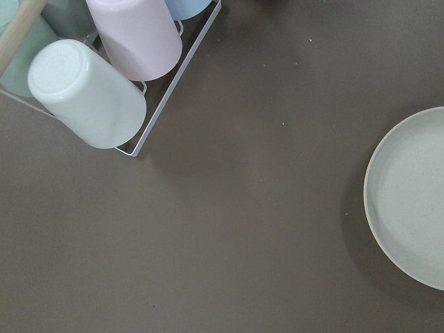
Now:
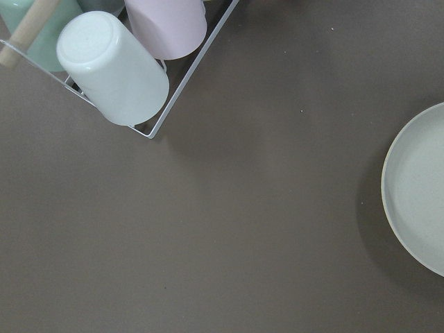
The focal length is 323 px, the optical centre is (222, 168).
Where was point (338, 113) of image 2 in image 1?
[319, 124]
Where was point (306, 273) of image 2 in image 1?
[293, 286]
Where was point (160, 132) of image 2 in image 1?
[143, 149]
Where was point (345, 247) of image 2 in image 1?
[331, 258]
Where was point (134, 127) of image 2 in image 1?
[117, 147]
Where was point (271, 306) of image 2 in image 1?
[260, 320]
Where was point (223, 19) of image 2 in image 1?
[201, 34]
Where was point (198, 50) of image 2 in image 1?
[176, 68]
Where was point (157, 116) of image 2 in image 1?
[139, 134]
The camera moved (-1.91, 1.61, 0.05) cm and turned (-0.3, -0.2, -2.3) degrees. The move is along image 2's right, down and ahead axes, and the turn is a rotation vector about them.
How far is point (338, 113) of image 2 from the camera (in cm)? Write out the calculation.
Match in image 1: (319, 124)
Lens distortion: small
With the camera's turn undone = (319, 124) rotated by (0.3, 0.2, 2.3) degrees = (322, 126)
Parallax in x = 322 - 338 = -16 px
Pixels from centre = 322 - 222 = 100 px
Depth = (focal length * move right - pixels from centre * move ahead) / parallax = (323 * (-1.91) - 100 * 0.05) / (-16) = (-616.93 - 5) / (-16) = -621.93 / (-16) = 38.9 cm
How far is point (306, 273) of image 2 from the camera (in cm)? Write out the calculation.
Match in image 1: (293, 286)
Lens distortion: small
With the camera's turn undone = (293, 286) rotated by (0.3, 0.2, 2.3) degrees = (289, 287)
Parallax in x = 289 - 306 = -17 px
Pixels from centre = 289 - 222 = 67 px
Depth = (focal length * move right - pixels from centre * move ahead) / parallax = (323 * (-1.91) - 67 * 0.05) / (-17) = (-616.93 - 3.35) / (-17) = -620.28 / (-17) = 36.5 cm
